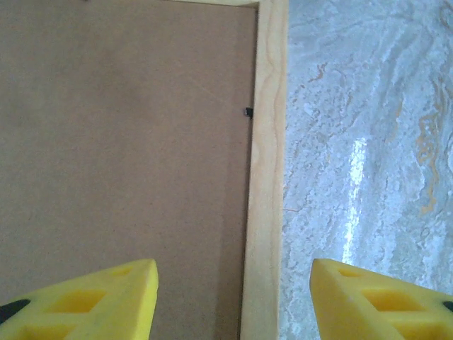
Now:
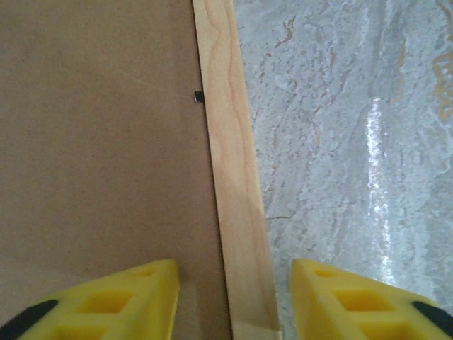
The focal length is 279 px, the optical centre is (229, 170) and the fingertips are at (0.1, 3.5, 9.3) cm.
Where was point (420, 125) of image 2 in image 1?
[403, 162]
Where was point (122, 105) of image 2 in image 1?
[187, 104]
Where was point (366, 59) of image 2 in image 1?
[373, 106]
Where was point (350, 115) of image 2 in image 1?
[355, 145]
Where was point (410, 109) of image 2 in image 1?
[398, 150]
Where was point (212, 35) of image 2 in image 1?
[268, 69]
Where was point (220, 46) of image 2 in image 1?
[272, 78]
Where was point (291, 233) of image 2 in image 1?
[296, 223]
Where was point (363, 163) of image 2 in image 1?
[358, 182]
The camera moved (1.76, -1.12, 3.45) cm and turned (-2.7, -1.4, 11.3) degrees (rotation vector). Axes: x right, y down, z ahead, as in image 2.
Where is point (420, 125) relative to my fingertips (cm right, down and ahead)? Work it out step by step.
Same point in image 1: (403, 162)
Lens distortion: small, but the parallax is too slight for a reliable depth
Depth by eye ~ 10.7 cm
Right of the camera = (x - centre x) * depth / focal length = (420 - 229) * 10.7 / 279 = 7.3 cm
Down from the camera = (y - centre y) * depth / focal length = (125 - 170) * 10.7 / 279 = -1.7 cm
From the fingertips = (right, down, depth) - fingertips = (7.3, -1.7, 10.7) - (0.1, 3.5, 9.3) = (7.2, -5.2, 1.4) cm
If I closed now, would that point be between the fingertips? no
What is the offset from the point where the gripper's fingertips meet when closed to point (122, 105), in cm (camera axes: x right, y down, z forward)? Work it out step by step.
Same point in image 1: (187, 104)
Lens distortion: small
With the camera's turn undone = (187, 104) rotated by (2.7, 1.4, -11.3) degrees = (180, 99)
Shift in x = 180 - 122 = 58 px
Pixels from centre = 180 - 229 = -49 px
Depth = (focal length * move right - pixels from centre * move ahead) / shift = (279 * 1.76 - (-49) * 3.45) / 58 = (491.04 - (-169.05)) / 58 = 660.09 / 58 = 11.4 cm
Right of the camera = (x - centre x) * depth / focal length = (122 - 229) * 11.4 / 279 = -4.4 cm
Down from the camera = (y - centre y) * depth / focal length = (105 - 170) * 11.4 / 279 = -2.7 cm
From the fingertips = (right, down, depth) - fingertips = (-4.4, -2.7, 11.4) - (0.1, 3.5, 9.3) = (-4.5, -6.2, 2.1) cm
If I closed now, would that point be between the fingertips? no
